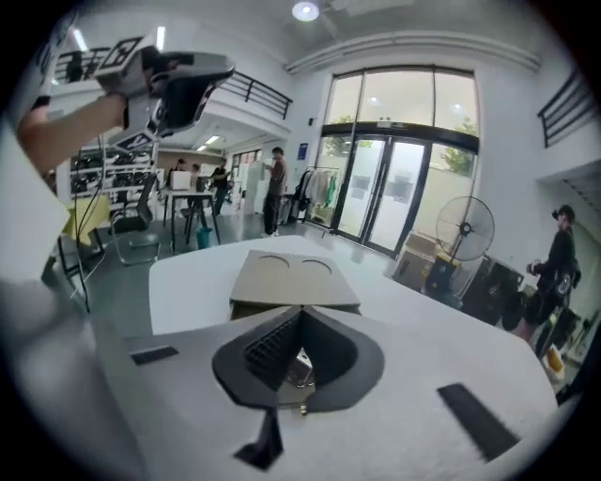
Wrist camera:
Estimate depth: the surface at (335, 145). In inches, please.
128.9 inches
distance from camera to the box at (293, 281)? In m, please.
0.296 metres
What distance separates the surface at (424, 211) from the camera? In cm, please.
220.4 centimetres
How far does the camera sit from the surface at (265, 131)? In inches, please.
139.8 inches
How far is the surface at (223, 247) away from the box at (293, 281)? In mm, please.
312 millimetres
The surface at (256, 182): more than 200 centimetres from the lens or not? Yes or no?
yes
